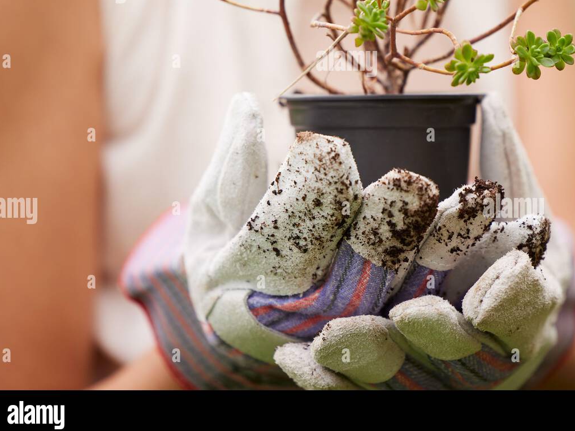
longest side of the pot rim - 0.102 m.
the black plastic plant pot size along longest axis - 0.097 m.
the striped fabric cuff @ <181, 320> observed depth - 0.635 m.
